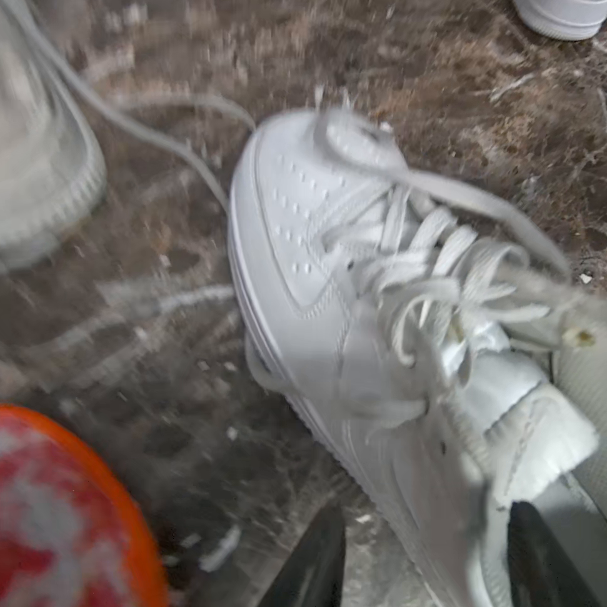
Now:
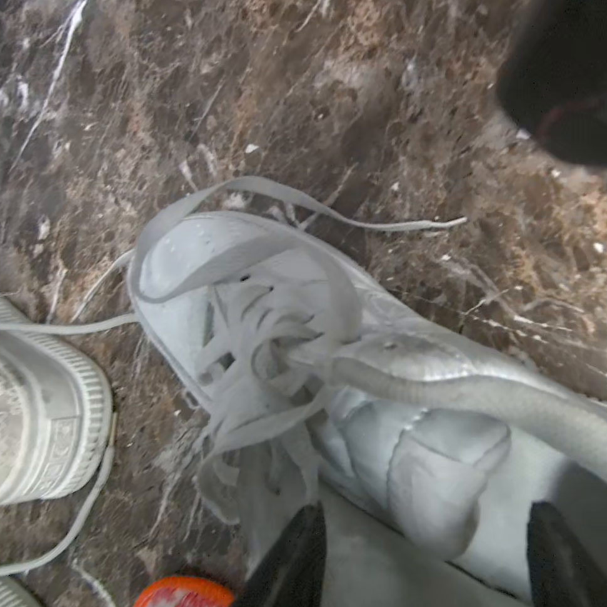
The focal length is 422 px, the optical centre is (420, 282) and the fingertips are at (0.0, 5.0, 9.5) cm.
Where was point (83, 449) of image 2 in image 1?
[40, 217]
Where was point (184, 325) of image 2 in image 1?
[319, 196]
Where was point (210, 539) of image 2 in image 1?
[112, 402]
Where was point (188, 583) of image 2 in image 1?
[56, 431]
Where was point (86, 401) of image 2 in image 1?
[83, 179]
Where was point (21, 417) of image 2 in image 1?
[29, 136]
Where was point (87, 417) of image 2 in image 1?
[73, 193]
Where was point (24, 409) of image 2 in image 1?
[37, 132]
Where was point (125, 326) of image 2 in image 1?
[165, 152]
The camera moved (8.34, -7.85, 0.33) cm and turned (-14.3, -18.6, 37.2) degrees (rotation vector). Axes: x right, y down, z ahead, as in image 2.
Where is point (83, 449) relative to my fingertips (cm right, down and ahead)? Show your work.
Same point in image 1: (40, 217)
Lens distortion: small, but non-square pixels can throw off triangulation
Depth by eye: about 24.1 cm
Right of the camera: about -19.3 cm
Down from the camera: about 8.9 cm
Offset = (right, down, depth) - fingertips = (-19.3, 8.9, 24.1) - (0.0, 5.0, 9.5) = (-19.3, 3.9, 14.6) cm
Between the fingers? no
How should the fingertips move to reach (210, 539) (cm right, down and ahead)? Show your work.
Same point in image 1: (112, 402)
Lens distortion: small
Without the rotation = (112, 402) rotated by (14.3, 18.6, -37.2) degrees = (368, 383)
Parallax in x = 368 - 210 = 158 px
Pixels from centre = 368 - 420 = -52 px
Depth = (focal length * move right - pixels from centre * move ahead) / parallax = (422 * 8.34 - (-52) * 0.33) / 158 = (3519.48 - (-17.16)) / 158 = 3536.64 / 158 = 22.4 cm
Right of the camera: about -11.1 cm
Down from the camera: about 12.8 cm
Offset = (right, down, depth) - fingertips = (-11.1, 12.8, 22.4) - (0.0, 5.0, 9.5) = (-11.1, 7.8, 12.9) cm
Between the fingers? no
